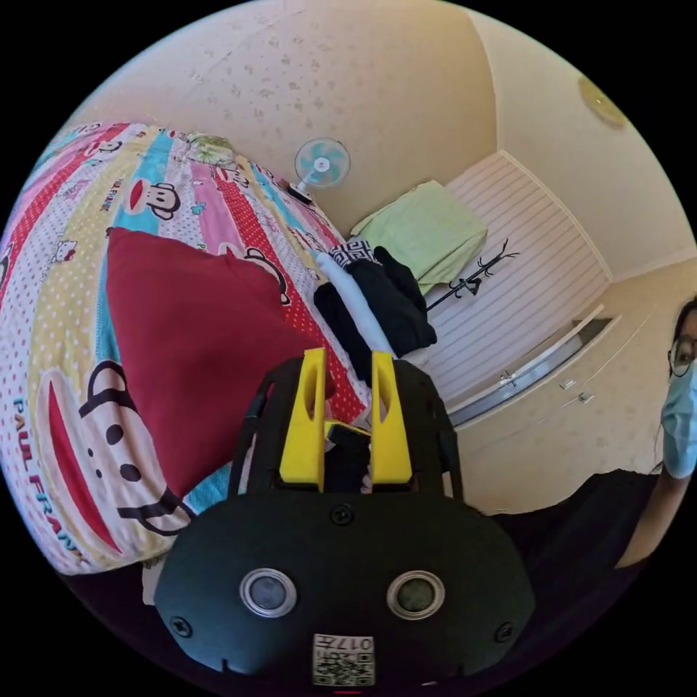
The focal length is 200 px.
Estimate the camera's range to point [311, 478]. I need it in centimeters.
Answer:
6.0 centimeters
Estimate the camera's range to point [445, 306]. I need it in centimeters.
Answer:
210.0 centimeters
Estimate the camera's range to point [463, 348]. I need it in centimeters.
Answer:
210.6 centimeters
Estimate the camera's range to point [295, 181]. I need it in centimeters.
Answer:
112.7 centimeters
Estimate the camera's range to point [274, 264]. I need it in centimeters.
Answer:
47.3 centimeters
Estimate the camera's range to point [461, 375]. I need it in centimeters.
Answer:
216.1 centimeters
